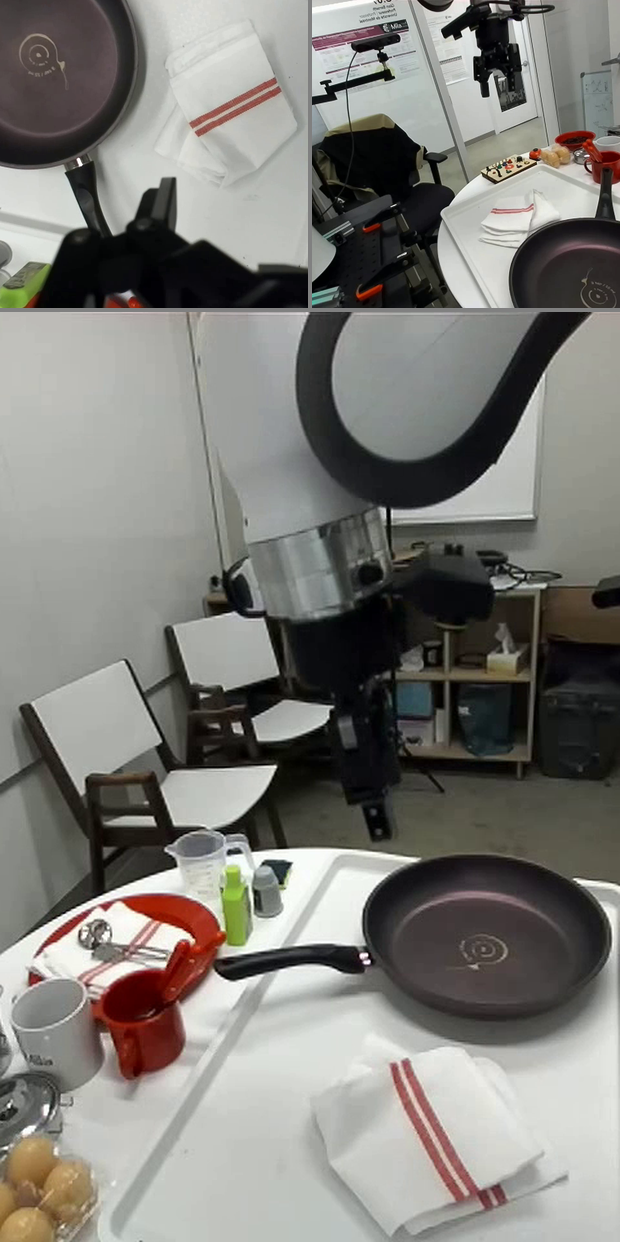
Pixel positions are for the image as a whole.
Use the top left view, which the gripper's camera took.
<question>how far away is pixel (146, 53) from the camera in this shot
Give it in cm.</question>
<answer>It's 50.9 cm away.</answer>
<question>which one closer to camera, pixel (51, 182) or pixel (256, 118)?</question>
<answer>Closer: pixel (256, 118)</answer>
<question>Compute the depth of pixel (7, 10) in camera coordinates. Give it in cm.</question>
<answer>It's roughly 52.1 cm from the lens.</answer>
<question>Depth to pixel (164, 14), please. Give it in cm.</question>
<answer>The depth is 49.5 cm.</answer>
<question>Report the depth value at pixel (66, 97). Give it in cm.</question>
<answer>53.1 cm or so.</answer>
